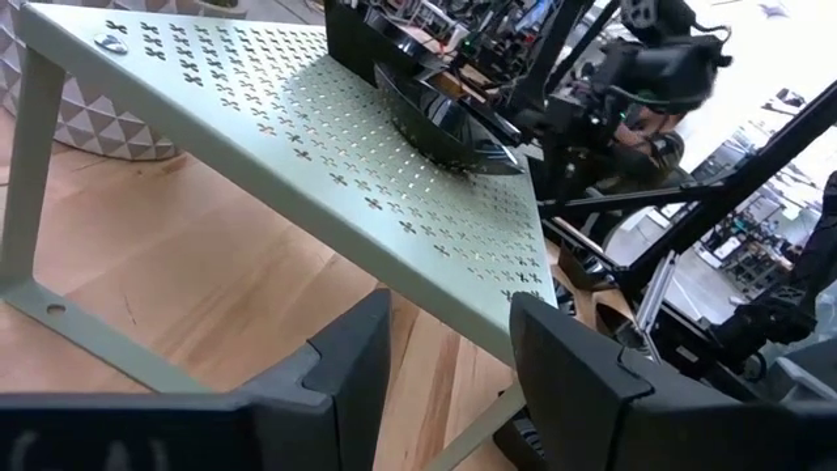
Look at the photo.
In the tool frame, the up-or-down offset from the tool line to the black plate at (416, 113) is 4.2 centimeters up.
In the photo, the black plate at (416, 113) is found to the left of the gripper.
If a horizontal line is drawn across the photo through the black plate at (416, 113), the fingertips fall below it.
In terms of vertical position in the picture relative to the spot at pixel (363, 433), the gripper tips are further up.
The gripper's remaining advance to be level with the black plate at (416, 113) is 12.2 centimeters.
